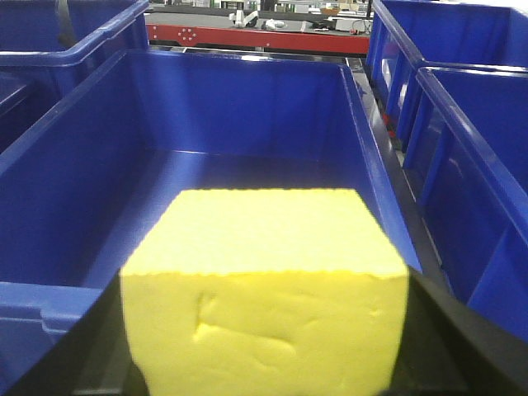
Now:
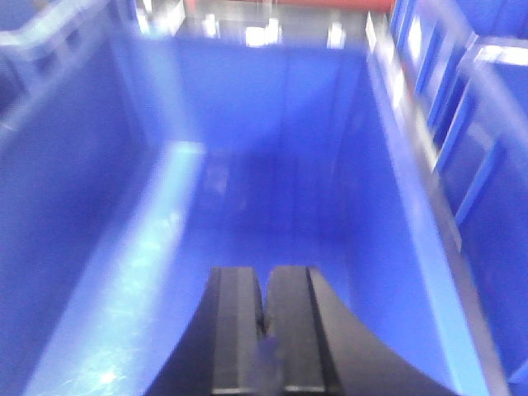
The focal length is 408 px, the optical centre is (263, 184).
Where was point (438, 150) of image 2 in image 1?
[405, 150]
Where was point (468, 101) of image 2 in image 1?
[423, 106]
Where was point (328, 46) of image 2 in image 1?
[310, 63]
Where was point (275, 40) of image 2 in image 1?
[264, 59]
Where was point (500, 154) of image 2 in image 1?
[449, 139]
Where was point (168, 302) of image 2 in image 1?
hidden
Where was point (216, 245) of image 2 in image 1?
hidden
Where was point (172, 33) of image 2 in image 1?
[181, 53]
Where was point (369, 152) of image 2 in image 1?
[342, 141]
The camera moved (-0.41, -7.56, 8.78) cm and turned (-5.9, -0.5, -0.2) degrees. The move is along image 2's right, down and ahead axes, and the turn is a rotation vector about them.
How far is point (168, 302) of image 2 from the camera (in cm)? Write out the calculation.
In image 1: hidden, so can't triangulate
Estimated depth ≈ 42.0 cm
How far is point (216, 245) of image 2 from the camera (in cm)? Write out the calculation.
In image 1: hidden, so can't triangulate
Estimated depth ≈ 48.1 cm
